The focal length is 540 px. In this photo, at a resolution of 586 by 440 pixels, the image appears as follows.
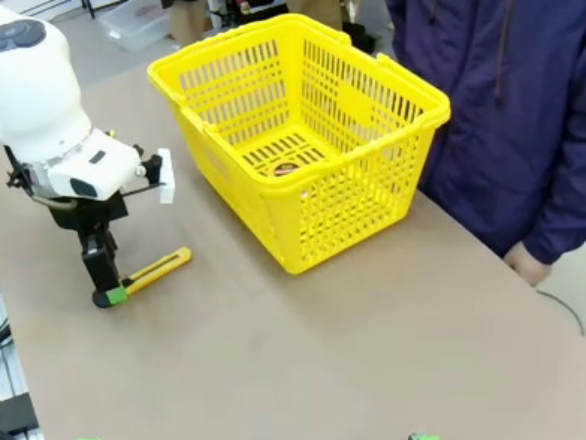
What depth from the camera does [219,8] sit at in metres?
3.200

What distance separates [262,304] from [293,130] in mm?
346

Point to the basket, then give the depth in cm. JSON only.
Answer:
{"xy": [295, 118], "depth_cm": 89.0}

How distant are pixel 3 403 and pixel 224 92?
59.1 centimetres

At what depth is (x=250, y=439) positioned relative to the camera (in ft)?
1.740

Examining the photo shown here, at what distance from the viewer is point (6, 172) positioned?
916 millimetres

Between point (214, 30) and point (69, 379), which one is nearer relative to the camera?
point (69, 379)

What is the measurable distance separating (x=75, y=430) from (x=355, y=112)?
1.818ft

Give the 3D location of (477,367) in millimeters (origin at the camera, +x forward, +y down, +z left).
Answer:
(569, 160, -209)

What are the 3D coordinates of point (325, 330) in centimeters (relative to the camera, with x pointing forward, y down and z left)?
(62.2, 12.7, -3.8)

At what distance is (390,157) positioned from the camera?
1.952 ft

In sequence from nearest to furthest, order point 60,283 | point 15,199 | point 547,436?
point 547,436, point 60,283, point 15,199

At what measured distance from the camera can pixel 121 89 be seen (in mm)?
1088

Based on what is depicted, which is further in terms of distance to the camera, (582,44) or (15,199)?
(15,199)

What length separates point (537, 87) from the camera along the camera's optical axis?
59.1 cm

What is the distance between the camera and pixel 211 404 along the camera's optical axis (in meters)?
0.562

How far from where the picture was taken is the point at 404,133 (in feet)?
1.862

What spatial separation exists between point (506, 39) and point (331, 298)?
379 mm
